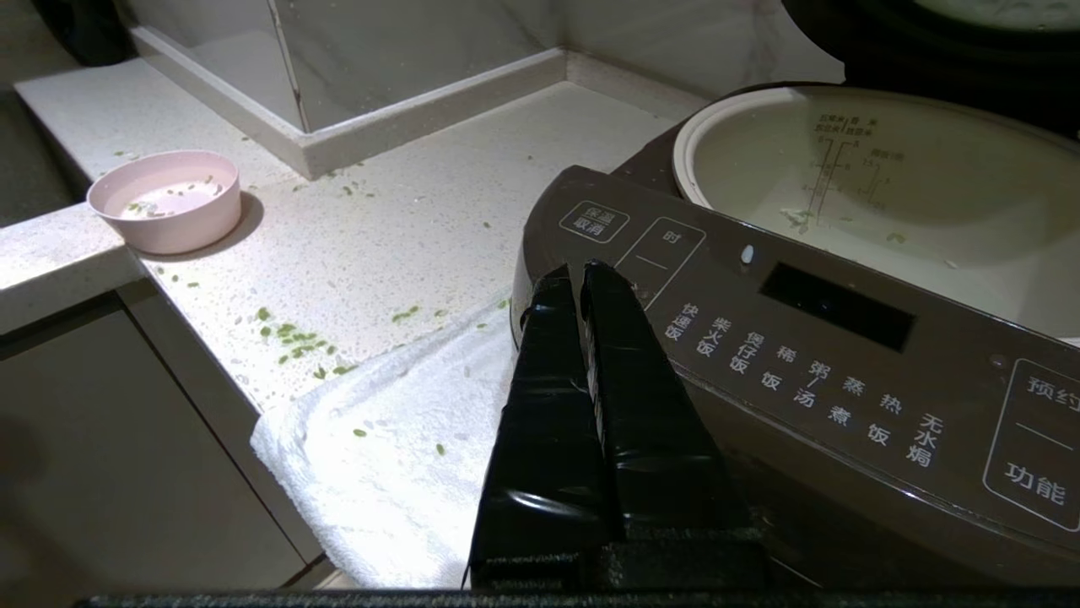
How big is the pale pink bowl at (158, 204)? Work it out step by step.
True size ≈ 12.1 cm
Opposite edges: (96, 212), (239, 194)
Size in pixels = √((239 − 96)² + (212 − 194)²) = 144 px
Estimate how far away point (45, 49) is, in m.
0.785
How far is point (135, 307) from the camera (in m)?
0.544
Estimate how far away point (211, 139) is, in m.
0.635
